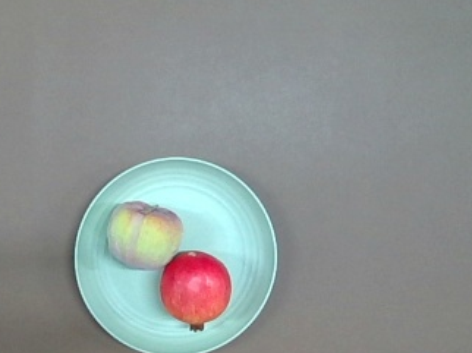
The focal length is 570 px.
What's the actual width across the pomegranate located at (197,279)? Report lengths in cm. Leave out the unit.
7.6

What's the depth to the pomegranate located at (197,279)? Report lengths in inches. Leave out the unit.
23.1

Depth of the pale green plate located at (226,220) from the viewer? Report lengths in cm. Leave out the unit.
64.0

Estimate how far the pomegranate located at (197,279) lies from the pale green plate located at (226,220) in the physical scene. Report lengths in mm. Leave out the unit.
91

